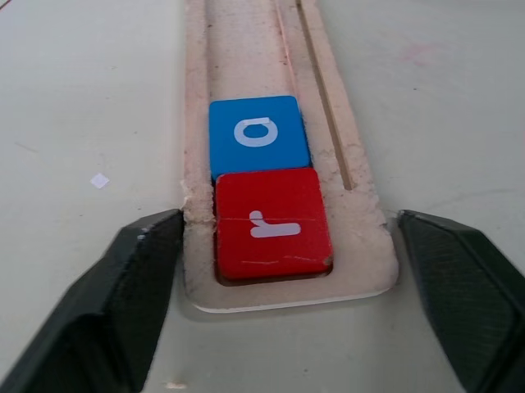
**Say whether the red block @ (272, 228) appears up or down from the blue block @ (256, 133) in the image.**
Down

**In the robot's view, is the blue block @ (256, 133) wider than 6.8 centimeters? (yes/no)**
No

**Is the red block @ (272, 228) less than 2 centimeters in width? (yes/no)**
No

